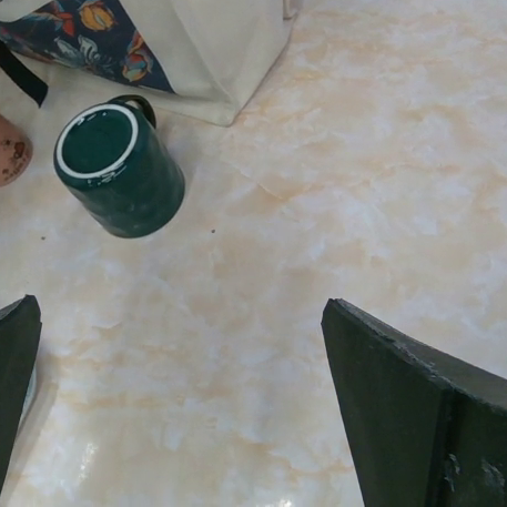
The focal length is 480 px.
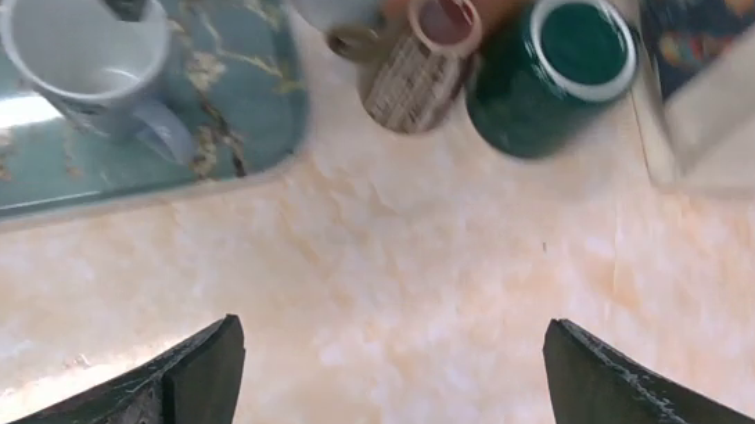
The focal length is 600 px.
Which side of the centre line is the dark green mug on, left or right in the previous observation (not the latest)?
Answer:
Left
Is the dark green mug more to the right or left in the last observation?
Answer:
Right
